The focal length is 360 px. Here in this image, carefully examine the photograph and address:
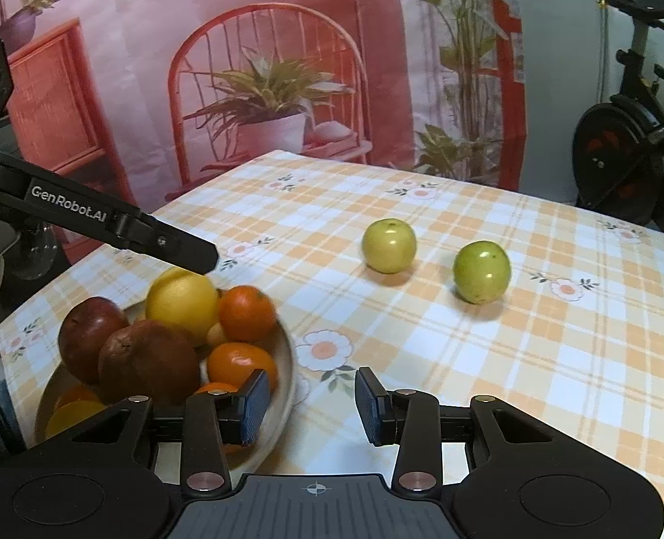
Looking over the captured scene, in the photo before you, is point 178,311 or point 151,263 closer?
point 178,311

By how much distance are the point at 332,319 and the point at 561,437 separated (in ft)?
0.699

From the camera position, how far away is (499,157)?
0.903 m

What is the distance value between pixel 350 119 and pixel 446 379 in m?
0.666

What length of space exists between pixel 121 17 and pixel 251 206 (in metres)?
0.483

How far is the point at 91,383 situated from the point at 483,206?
0.424 metres

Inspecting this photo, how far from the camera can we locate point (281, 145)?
717 millimetres

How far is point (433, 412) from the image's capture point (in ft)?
0.273

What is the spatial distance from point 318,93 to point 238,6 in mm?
251

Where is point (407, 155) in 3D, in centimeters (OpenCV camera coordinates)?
(18.5, -27.8, 83.3)

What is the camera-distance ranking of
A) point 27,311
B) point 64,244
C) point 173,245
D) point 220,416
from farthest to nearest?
point 64,244
point 27,311
point 173,245
point 220,416

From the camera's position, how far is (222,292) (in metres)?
0.268

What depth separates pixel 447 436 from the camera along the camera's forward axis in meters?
0.086

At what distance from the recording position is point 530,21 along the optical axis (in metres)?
0.977

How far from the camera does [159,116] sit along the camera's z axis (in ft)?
1.967

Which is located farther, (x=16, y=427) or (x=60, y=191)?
(x=16, y=427)

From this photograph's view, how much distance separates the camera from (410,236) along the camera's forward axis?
0.287 metres

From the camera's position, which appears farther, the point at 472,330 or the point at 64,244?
the point at 64,244

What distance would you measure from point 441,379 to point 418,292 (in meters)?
0.088

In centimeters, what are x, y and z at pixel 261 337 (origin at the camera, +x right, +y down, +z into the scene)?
(-4.3, 4.2, 21.7)

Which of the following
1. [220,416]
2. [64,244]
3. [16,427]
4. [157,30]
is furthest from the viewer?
[64,244]

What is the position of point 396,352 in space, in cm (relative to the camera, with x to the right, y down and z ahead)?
(4.3, 5.5, 23.5)

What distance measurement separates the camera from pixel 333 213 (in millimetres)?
418
